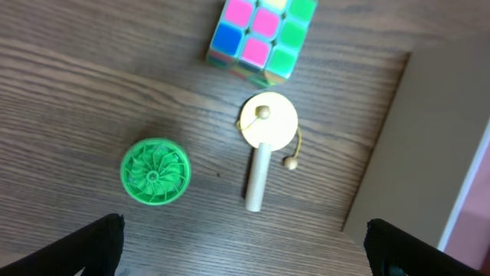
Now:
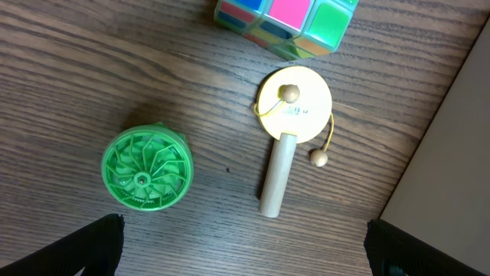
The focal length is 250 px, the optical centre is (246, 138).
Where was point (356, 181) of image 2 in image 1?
[323, 183]
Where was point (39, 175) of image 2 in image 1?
[67, 181]
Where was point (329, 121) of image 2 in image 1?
[296, 133]
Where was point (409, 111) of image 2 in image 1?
[360, 125]
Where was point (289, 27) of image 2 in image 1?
[255, 65]
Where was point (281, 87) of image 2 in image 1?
[257, 107]
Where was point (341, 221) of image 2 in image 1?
[314, 218]
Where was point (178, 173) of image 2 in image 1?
[179, 173]
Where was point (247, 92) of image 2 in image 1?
[232, 112]
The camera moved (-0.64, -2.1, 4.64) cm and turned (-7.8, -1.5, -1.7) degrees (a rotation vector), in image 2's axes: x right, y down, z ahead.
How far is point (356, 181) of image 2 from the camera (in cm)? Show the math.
Same point in image 1: (323, 183)
Lens distortion: small
With the camera's turn undone = (323, 183) rotated by (7.8, 1.5, 1.7) degrees = (328, 151)
Disparity in y = 151 - 181 = -30 px
Pixels from centre = 151 - 138 = 13 px
Depth = (focal length * move down - pixels from centre * move ahead) / disparity = (250 * (-2.1) - 13 * 4.64) / (-30) = (-525 - 60.32) / (-30) = -585.32 / (-30) = 19.5 cm
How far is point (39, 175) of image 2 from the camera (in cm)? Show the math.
Same point in image 1: (67, 181)
Lens distortion: small
With the camera's turn undone = (67, 181) rotated by (7.8, 1.5, 1.7) degrees = (78, 141)
Disparity in x = 78 - 39 = 39 px
Pixels from centre = 78 - 246 = -168 px
Depth = (focal length * move right - pixels from centre * move ahead) / disparity = (250 * (-0.64) - (-168) * 4.64) / 39 = (-160 - (-779.52)) / 39 = 619.52 / 39 = 15.9 cm
